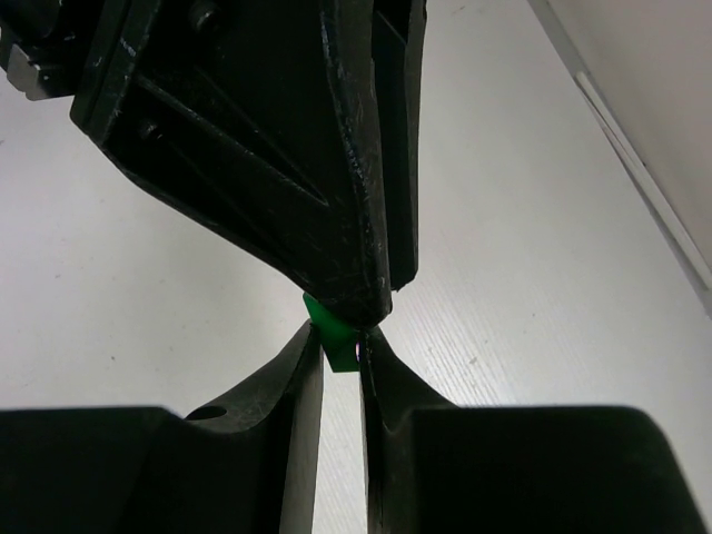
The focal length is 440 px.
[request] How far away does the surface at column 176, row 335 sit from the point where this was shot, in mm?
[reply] approximately 367 millimeters
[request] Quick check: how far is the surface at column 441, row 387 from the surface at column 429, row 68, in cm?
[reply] approximately 29 centimeters
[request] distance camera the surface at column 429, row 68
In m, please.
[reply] approximately 0.41 meters
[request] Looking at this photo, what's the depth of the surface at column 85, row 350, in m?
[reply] approximately 0.36 meters
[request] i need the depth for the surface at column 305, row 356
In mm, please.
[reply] approximately 106 millimeters
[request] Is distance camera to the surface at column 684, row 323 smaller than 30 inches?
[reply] yep
